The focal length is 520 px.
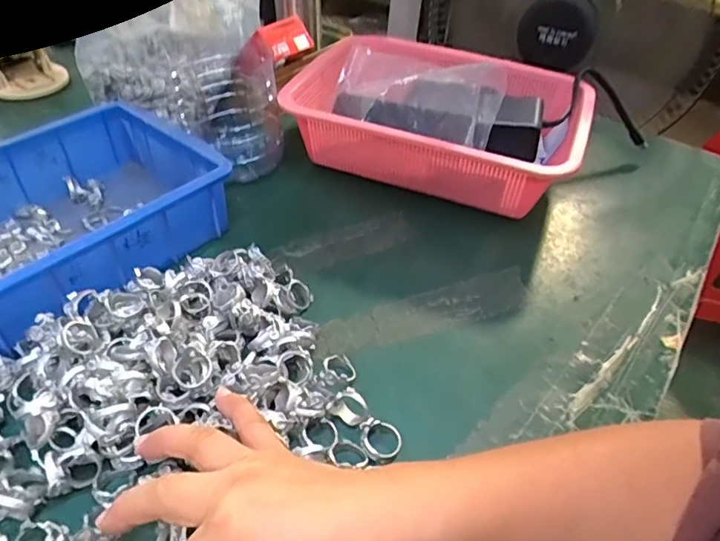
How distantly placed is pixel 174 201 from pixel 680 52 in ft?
2.149

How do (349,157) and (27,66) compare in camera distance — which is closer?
(349,157)

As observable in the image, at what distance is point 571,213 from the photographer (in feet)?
1.744

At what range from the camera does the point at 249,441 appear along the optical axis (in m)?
0.288

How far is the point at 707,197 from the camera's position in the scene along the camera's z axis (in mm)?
551

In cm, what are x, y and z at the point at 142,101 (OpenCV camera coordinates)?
(-22.3, -17.3, 53.8)

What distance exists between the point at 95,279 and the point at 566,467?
0.348 m

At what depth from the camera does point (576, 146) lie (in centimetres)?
47.3

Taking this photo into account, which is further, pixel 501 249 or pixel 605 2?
pixel 605 2

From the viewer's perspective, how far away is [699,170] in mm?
585

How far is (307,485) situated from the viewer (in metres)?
0.246

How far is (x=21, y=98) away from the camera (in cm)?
65.7

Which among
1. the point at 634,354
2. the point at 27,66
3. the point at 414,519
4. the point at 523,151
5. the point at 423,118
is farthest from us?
the point at 27,66

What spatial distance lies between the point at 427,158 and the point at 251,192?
0.184 meters

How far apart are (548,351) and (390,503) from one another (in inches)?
8.90

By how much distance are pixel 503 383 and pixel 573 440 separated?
0.320ft

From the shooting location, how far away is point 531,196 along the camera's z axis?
490 millimetres

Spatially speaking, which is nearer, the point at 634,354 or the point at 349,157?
the point at 634,354

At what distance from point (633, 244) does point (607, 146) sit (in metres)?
0.180

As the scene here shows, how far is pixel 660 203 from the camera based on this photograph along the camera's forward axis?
535mm

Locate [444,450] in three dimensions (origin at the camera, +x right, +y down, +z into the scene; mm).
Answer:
(56, 120, 348)

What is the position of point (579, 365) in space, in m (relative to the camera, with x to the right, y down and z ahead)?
(0.169, 0.073, 0.404)

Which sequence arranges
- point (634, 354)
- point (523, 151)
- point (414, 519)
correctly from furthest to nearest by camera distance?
point (523, 151)
point (634, 354)
point (414, 519)
